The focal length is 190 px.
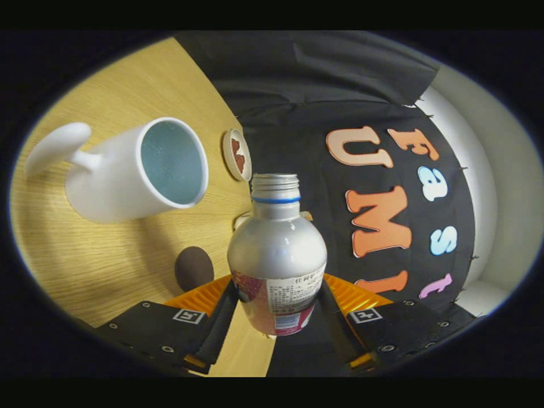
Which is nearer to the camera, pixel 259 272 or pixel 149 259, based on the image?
pixel 259 272

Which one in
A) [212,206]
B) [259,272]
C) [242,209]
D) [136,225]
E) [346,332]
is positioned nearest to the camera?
[346,332]

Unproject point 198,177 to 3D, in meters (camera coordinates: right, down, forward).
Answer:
(-0.054, -0.023, 0.129)

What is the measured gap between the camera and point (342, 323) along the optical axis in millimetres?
70

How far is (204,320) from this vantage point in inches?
2.67

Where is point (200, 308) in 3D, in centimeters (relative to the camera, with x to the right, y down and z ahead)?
(-4.1, 6.8, 8.4)

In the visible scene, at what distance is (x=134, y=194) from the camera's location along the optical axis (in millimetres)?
70

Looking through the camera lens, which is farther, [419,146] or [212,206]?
[419,146]

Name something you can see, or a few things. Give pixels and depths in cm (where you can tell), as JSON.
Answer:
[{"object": "pale wood-grain bench", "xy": [92, 266]}, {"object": "printed label", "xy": [292, 294], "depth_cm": 10.0}]

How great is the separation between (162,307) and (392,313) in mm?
120

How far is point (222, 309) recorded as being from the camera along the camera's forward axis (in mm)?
88

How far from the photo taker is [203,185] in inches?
5.04

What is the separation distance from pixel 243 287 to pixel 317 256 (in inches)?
2.06

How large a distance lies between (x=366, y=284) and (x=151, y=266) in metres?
0.71

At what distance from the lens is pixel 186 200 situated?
0.12 metres

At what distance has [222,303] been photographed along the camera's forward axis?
92 millimetres

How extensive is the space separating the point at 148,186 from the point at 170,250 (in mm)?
158

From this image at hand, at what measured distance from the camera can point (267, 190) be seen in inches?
3.94
